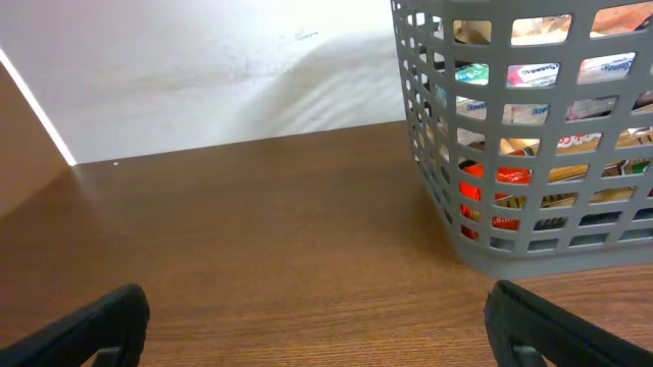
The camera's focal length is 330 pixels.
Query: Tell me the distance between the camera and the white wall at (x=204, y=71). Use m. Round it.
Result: 0.56 metres from the camera.
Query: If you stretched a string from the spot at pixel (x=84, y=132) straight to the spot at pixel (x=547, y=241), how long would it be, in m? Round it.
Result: Straight line: 0.75 metres.
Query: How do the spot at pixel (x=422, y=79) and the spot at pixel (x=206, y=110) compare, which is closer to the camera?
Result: The spot at pixel (x=422, y=79) is nearer.
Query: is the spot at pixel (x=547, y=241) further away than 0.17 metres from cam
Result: yes
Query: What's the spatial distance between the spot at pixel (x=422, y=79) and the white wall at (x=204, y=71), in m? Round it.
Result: Best guess: 0.41 metres.
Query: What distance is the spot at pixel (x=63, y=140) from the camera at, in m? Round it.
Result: About 0.63 metres from the camera.
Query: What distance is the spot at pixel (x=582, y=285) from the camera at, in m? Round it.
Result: Roughly 0.27 metres.
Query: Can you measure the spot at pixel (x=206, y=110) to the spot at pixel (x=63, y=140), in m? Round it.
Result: It comes to 0.29 metres.
